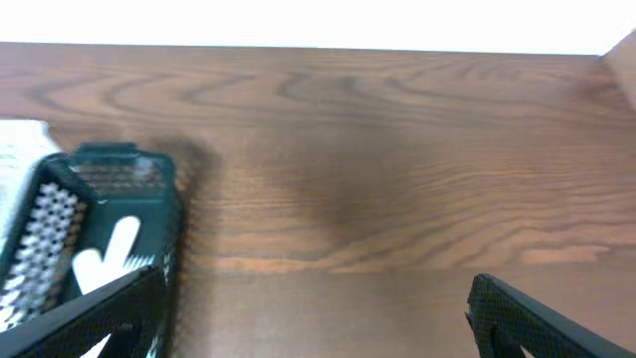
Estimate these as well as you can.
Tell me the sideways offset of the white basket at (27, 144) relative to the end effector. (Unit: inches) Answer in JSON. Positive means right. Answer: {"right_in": -11.2}
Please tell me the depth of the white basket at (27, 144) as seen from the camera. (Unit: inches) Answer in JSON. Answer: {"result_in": 12.3}
